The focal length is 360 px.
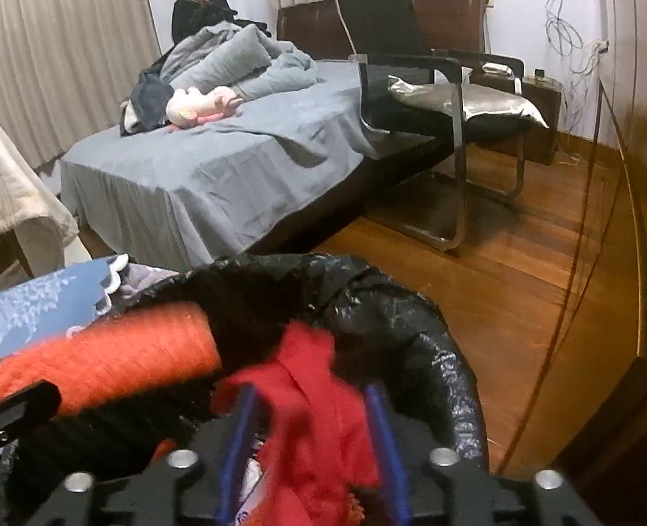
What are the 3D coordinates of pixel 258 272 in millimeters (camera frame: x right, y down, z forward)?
(-53, 8, 291)

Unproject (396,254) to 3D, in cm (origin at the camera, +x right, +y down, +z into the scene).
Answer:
(24.4, -3.1, 117.6)

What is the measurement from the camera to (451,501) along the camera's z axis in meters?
0.057

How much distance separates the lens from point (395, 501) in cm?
6.3

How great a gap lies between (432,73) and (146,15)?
7.882 ft

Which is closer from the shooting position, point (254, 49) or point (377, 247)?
point (377, 247)

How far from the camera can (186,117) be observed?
1129mm

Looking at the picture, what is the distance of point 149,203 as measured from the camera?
88.4 cm

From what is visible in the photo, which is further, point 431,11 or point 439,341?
point 431,11

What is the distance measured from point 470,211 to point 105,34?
282.9 cm

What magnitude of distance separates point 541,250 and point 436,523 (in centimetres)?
130.8

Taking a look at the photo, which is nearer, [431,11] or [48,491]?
[48,491]

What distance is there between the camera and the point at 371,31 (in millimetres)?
1068

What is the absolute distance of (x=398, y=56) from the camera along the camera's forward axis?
0.907 m

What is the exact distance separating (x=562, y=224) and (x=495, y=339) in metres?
0.764

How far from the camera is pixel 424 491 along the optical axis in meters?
0.063

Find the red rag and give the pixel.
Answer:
(312, 426)

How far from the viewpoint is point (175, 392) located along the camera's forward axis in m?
0.313
